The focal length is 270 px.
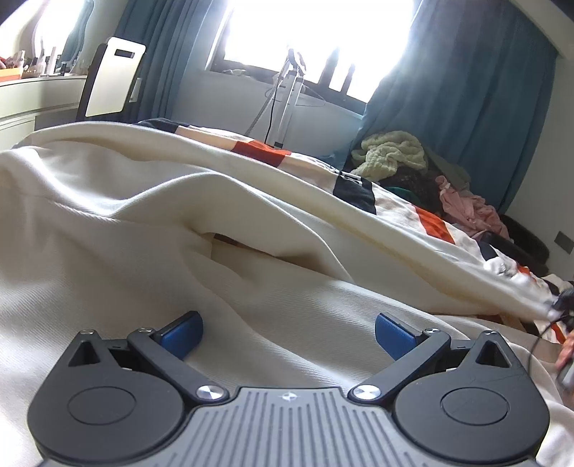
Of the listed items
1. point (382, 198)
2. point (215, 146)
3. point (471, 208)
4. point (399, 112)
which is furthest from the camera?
point (399, 112)

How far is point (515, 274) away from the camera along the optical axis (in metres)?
0.537

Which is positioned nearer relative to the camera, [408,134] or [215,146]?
[215,146]

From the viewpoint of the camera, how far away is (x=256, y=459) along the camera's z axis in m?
0.040

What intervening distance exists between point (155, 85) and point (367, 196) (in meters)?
1.507

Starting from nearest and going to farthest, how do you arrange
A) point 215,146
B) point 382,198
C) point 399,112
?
point 215,146
point 382,198
point 399,112

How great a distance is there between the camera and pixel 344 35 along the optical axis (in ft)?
4.345

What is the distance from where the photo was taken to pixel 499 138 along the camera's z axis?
1380mm

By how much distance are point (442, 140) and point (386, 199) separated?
132.7 centimetres

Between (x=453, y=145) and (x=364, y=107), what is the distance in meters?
0.661

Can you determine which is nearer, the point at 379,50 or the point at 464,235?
the point at 464,235

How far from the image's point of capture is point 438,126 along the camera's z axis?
1.404 metres

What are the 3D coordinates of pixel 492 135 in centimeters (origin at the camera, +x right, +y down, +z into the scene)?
(145.3, -80.8, 138.0)

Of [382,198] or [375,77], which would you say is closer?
[382,198]

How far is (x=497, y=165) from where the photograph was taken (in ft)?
4.877

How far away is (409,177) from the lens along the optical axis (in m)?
1.222

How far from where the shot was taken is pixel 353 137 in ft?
4.987

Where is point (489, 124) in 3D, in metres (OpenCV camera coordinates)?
(1.402, -0.875, 1.342)

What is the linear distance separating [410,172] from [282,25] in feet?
4.180

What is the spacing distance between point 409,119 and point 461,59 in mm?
641

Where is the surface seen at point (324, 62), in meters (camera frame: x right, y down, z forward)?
(0.226, -1.223, 1.445)

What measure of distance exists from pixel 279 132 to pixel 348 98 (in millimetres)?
529

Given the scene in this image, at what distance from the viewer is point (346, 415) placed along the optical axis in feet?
0.171
